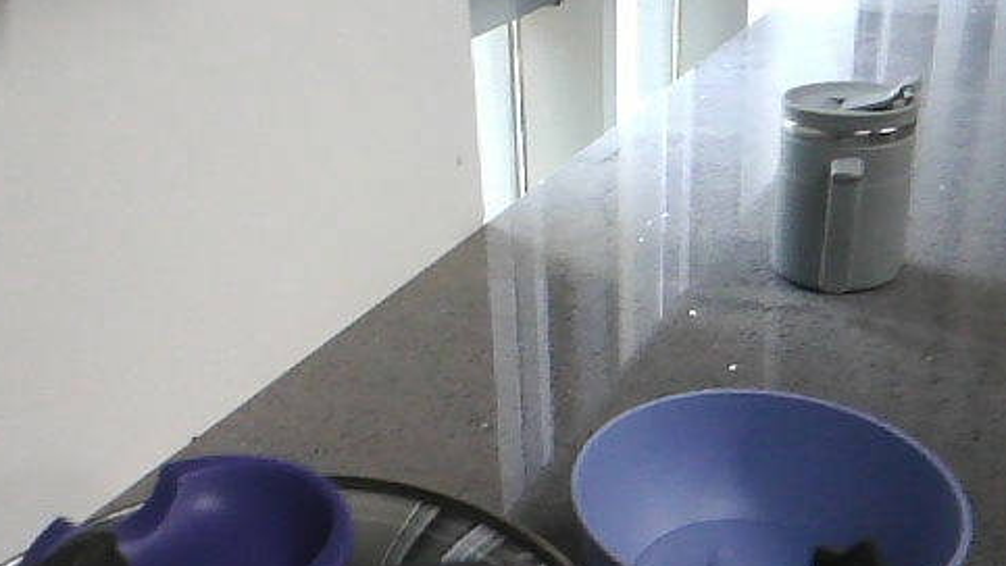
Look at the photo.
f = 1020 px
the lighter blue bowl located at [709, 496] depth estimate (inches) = 18.4
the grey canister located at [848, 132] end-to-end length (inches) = 5.8
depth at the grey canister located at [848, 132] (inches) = 25.5
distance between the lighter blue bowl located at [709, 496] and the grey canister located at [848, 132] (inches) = 11.7
